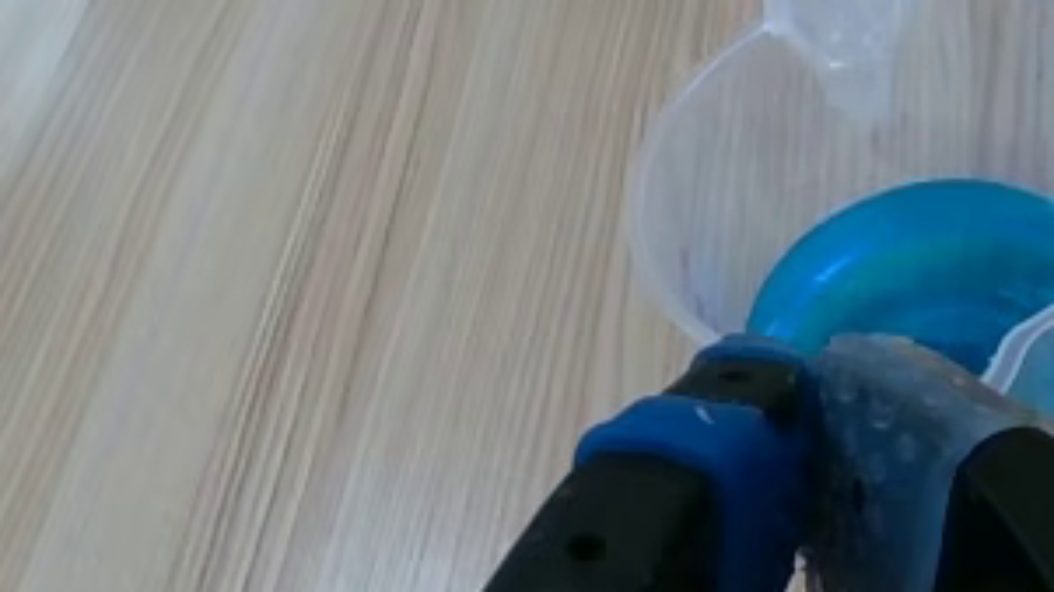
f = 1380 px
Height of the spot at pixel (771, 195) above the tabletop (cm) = 5
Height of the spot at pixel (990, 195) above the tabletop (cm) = 4
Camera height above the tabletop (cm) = 26
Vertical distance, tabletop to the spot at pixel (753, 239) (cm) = 5
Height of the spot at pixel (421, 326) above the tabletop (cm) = 0
